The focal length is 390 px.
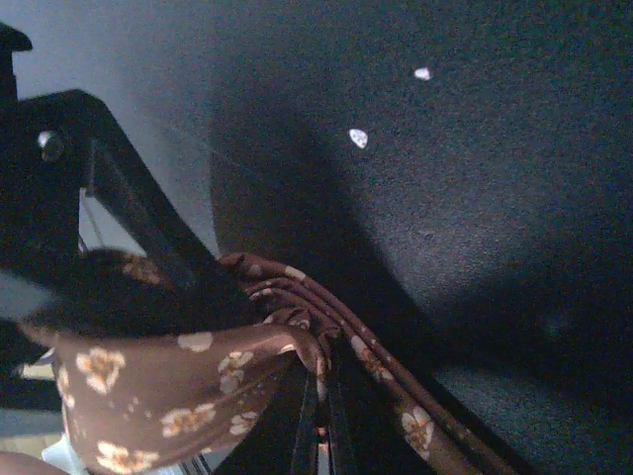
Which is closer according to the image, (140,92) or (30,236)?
(30,236)

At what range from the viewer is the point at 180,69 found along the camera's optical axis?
117mm

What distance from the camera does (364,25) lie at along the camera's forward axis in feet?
0.221

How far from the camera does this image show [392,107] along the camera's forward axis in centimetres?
6.8

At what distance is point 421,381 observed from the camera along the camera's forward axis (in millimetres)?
82

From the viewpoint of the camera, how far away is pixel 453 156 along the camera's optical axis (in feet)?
0.205

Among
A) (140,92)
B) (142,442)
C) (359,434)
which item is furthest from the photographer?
(140,92)

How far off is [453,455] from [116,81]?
0.566ft

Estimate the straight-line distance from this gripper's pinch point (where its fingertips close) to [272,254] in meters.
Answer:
0.035

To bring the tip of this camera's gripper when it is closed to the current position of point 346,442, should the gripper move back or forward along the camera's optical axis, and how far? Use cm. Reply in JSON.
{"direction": "back", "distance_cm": 3.5}

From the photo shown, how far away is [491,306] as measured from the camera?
0.065 metres

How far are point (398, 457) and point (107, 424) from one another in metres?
0.062

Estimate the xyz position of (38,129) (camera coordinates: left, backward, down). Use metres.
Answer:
(0.067, -0.093, -0.027)

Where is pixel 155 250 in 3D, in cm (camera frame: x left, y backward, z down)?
(3.9, -9.7, 0.3)

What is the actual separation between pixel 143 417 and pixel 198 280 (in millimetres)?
31

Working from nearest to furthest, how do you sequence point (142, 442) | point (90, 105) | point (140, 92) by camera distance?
1. point (142, 442)
2. point (90, 105)
3. point (140, 92)

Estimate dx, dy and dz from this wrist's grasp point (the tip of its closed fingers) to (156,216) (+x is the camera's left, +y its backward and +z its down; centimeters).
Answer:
(4.2, -0.2, -3.9)

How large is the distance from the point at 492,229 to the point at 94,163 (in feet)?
0.324

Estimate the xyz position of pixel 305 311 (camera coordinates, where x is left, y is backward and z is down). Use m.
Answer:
(0.002, -0.092, 0.017)

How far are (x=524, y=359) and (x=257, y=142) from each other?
7.6cm

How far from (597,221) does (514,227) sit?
0.035 feet

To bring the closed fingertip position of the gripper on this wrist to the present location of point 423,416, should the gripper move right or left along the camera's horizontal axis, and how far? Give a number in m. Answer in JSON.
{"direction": "right", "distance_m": 0.019}

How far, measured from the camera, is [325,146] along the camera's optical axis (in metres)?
0.083

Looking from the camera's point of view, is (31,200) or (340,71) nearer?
(340,71)

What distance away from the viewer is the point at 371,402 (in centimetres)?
6.7

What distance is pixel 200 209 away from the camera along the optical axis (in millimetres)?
134

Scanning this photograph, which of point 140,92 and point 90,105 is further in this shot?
point 140,92
